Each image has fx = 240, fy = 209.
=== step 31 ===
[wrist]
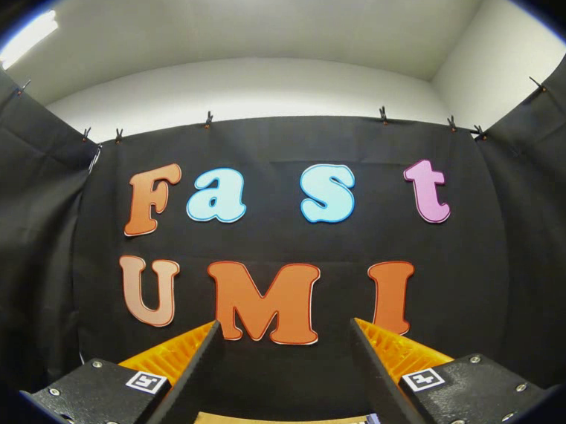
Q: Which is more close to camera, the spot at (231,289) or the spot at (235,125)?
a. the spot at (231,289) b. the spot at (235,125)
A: a
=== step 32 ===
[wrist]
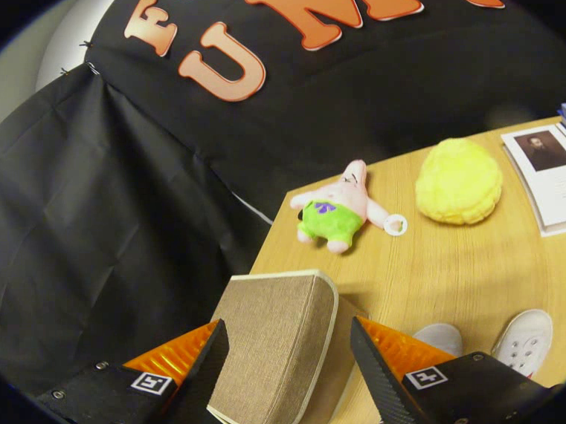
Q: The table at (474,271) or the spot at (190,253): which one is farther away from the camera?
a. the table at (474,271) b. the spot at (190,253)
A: b
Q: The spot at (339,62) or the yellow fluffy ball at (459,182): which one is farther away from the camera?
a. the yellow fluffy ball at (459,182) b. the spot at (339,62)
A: b
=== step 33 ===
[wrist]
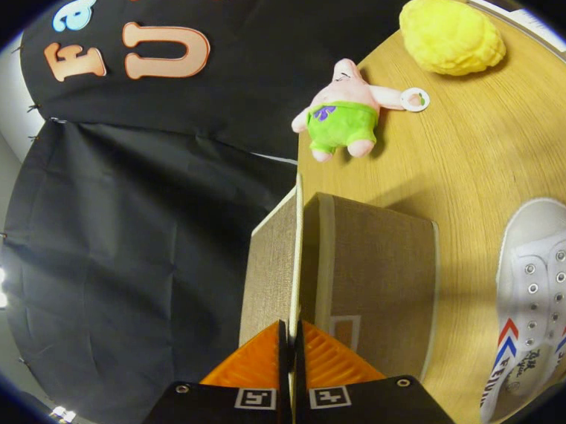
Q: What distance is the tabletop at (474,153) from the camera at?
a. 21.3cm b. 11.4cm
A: a
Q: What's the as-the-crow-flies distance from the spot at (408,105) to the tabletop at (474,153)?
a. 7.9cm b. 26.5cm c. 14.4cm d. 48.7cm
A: c
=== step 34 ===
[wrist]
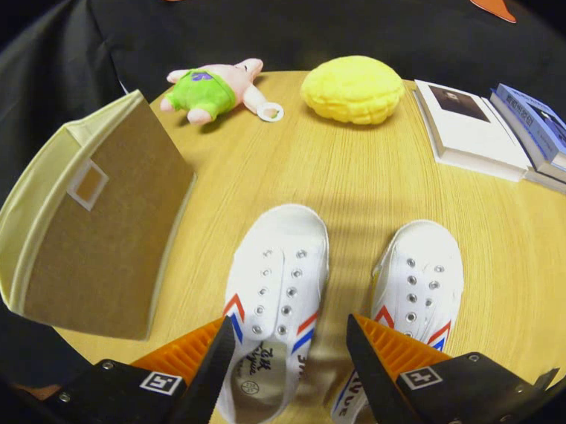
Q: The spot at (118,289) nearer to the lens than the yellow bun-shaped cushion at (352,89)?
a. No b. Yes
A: b
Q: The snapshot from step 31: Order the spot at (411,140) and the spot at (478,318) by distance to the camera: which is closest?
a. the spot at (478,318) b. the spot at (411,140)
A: a
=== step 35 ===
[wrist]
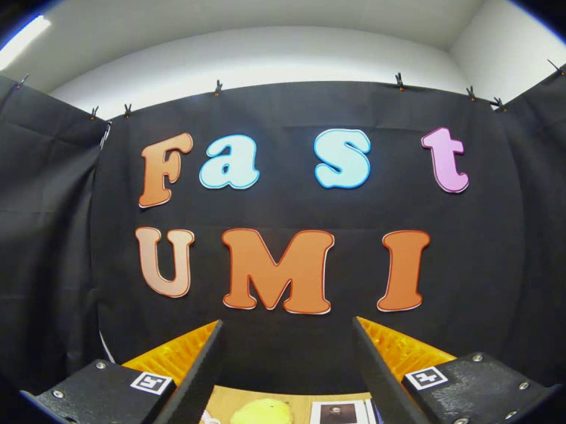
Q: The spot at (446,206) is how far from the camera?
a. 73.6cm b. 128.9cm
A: a
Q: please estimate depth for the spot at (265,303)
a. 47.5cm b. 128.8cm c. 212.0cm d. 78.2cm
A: d
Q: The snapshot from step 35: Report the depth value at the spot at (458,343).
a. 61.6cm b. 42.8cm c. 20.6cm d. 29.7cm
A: a
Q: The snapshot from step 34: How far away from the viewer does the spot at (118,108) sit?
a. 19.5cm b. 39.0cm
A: a
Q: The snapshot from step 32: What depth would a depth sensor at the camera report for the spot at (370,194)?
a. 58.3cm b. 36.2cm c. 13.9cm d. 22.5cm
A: a
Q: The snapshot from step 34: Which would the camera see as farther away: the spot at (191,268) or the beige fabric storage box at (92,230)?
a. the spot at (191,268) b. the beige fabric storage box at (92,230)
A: a
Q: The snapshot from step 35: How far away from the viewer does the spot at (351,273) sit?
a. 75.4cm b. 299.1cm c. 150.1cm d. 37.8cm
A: a
